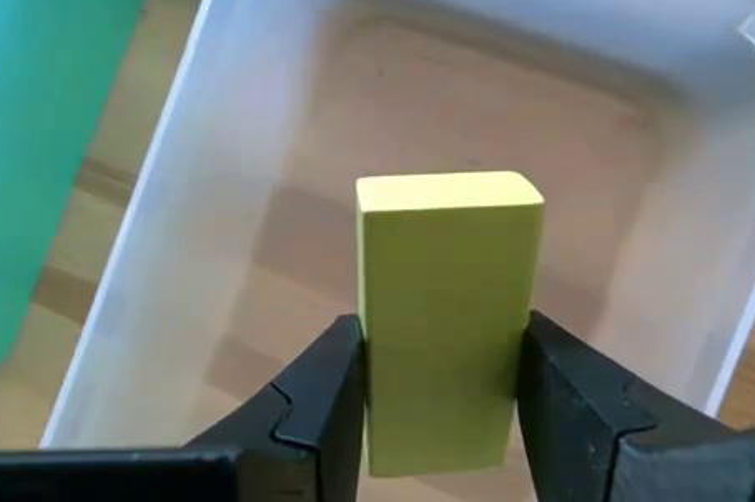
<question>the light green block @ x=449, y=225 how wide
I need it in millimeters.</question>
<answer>28 millimetres</answer>
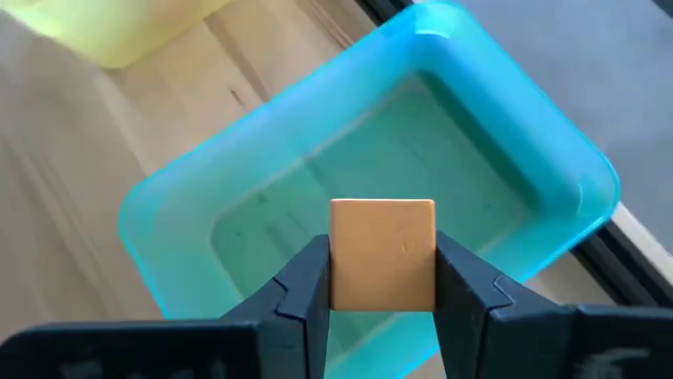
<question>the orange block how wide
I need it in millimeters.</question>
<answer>28 millimetres</answer>
